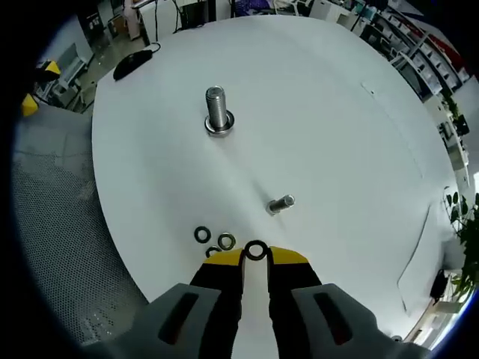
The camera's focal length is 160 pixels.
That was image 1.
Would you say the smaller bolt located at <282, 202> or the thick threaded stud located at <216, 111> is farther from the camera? The thick threaded stud
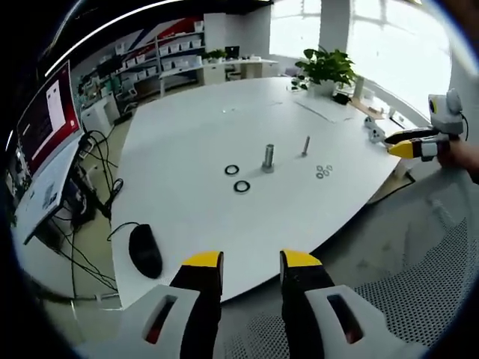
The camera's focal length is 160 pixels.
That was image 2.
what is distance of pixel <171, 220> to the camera Approx. 28.9 cm
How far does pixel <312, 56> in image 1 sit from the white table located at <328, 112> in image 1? Approx. 19.3 cm
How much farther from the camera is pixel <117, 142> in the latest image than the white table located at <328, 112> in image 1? 190.6 cm
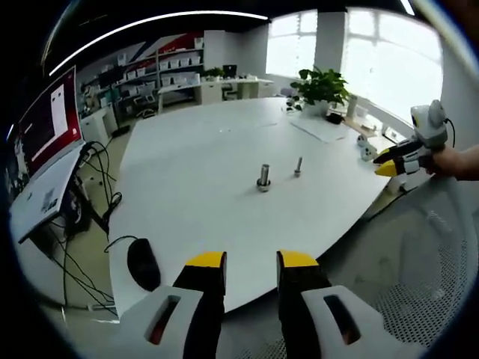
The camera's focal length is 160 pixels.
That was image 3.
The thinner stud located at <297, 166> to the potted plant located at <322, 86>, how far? Approx. 75.2 cm
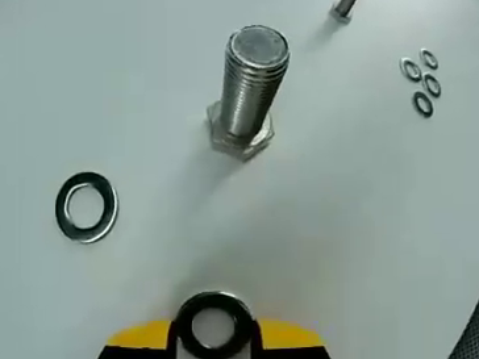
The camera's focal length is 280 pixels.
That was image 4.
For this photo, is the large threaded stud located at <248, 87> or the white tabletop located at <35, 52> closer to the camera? The large threaded stud
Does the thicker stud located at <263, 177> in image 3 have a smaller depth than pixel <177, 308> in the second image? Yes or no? No
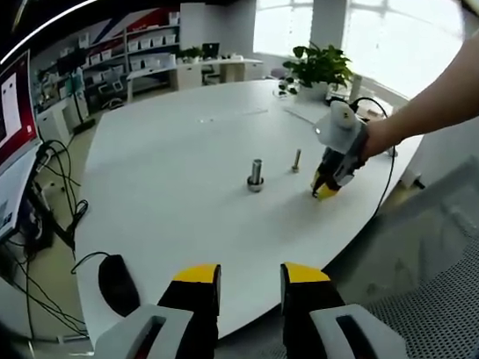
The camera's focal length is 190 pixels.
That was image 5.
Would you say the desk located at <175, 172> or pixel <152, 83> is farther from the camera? Pixel <152, 83>
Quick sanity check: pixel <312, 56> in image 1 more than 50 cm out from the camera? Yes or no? No
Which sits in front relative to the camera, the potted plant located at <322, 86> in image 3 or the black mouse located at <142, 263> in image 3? The black mouse
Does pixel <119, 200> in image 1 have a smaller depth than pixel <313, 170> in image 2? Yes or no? Yes
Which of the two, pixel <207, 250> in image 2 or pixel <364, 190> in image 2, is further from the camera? Pixel <364, 190> in image 2
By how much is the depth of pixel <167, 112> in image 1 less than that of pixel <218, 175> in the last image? 23.0 cm
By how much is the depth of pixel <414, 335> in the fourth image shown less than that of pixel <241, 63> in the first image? 11.0 cm
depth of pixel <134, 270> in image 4 Approx. 12.2 cm
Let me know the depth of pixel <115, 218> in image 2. Approx. 28.0 cm
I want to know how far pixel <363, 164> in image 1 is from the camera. Approx. 20.2 cm
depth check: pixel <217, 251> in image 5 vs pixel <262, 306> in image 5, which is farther Pixel <217, 251> in image 5
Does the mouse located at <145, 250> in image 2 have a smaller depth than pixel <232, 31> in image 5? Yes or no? Yes
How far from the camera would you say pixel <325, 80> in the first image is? Approx. 24.7 cm
